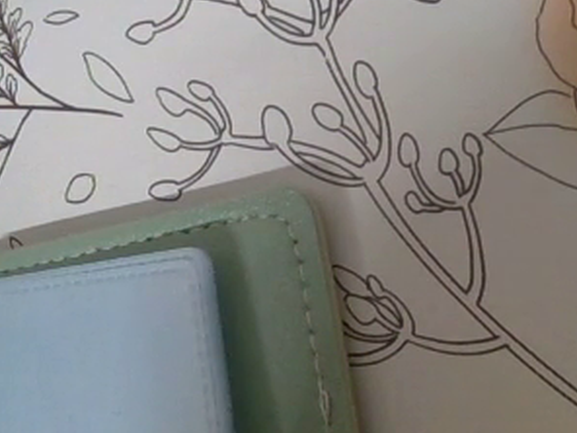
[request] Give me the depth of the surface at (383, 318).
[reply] Around 9.6 centimetres.
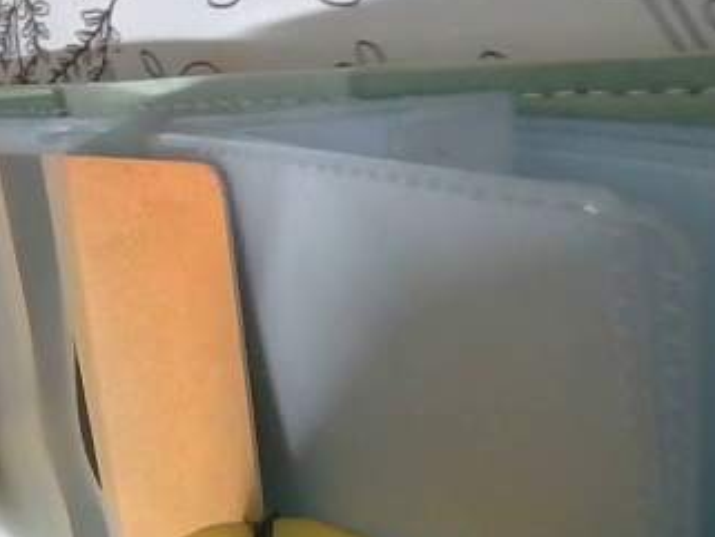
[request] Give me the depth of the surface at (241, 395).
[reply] Around 9.1 centimetres.
